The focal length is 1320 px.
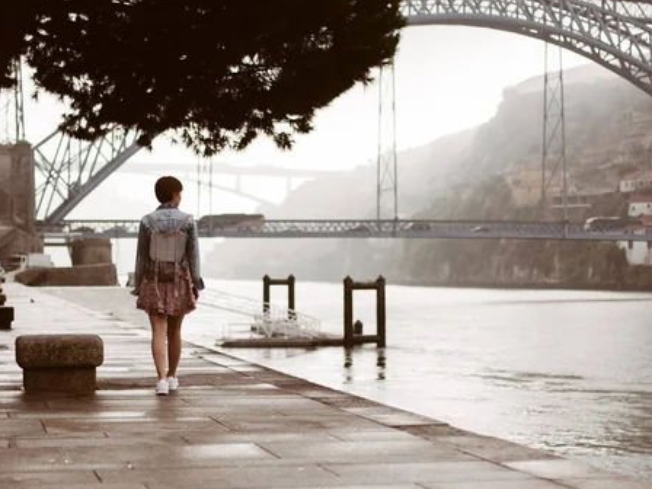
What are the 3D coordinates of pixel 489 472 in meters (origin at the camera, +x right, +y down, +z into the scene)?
(0.81, 1.12, 6.53)

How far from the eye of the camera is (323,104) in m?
15.7

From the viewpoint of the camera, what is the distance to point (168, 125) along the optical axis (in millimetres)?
16235

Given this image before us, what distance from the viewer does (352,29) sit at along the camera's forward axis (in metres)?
15.0

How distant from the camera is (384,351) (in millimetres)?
34707

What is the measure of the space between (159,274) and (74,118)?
7791mm

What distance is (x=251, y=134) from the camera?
1677 centimetres

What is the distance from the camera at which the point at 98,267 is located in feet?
220

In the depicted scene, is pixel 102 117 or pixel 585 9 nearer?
pixel 102 117

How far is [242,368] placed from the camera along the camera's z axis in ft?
43.8

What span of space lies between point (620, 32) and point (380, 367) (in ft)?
168

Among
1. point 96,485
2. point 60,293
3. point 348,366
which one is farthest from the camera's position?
point 60,293

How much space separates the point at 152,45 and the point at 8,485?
9.67 meters

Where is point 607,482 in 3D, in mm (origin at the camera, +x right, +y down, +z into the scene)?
(1346, 1138, 6322)

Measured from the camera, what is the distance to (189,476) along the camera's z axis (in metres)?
6.33

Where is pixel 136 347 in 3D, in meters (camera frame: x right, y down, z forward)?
(-2.42, 1.31, 16.92)

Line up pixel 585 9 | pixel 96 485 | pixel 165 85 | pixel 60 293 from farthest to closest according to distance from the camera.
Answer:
pixel 585 9
pixel 60 293
pixel 165 85
pixel 96 485

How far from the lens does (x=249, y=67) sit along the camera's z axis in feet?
51.0

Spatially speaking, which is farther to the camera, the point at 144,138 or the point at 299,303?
the point at 299,303

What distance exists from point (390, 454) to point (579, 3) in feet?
234

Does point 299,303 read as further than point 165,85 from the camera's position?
Yes

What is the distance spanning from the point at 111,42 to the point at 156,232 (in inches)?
239

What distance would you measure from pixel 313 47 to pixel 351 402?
6211mm
